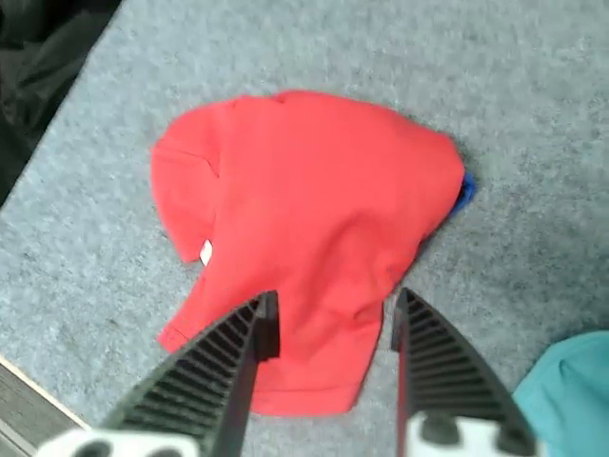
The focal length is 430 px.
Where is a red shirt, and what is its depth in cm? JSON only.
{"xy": [304, 210], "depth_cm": 26.5}
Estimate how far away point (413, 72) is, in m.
0.33
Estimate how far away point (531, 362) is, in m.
0.28
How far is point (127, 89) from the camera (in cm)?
38.6
